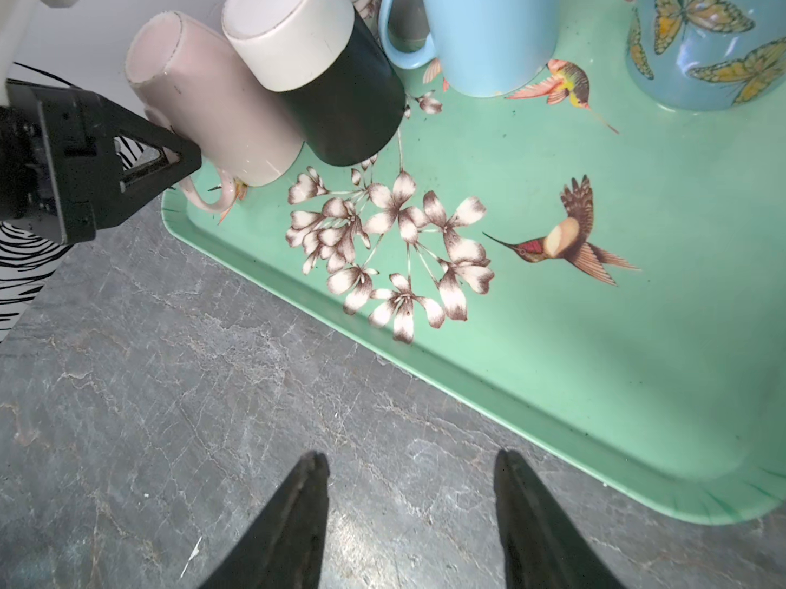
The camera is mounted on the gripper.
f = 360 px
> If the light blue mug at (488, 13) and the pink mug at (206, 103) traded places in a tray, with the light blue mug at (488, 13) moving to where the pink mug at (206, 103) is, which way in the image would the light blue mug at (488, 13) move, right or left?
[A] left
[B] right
A
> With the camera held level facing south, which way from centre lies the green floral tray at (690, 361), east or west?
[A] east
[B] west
B
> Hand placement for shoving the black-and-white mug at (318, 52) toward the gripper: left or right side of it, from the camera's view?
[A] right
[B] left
B
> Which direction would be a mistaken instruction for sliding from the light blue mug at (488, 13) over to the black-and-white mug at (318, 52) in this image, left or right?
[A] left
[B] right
B
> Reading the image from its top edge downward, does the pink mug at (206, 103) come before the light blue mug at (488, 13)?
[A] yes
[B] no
B
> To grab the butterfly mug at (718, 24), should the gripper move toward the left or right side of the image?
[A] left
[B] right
B
